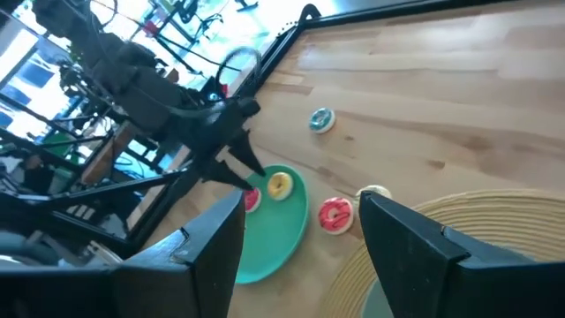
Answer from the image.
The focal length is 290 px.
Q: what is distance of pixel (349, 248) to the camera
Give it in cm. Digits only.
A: 36
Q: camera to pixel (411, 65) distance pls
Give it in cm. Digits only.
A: 46
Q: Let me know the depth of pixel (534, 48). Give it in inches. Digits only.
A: 14
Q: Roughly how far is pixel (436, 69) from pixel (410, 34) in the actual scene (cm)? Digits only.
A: 11
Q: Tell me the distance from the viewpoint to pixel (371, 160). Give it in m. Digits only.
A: 0.41
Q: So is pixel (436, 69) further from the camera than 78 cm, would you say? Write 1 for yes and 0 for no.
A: 0
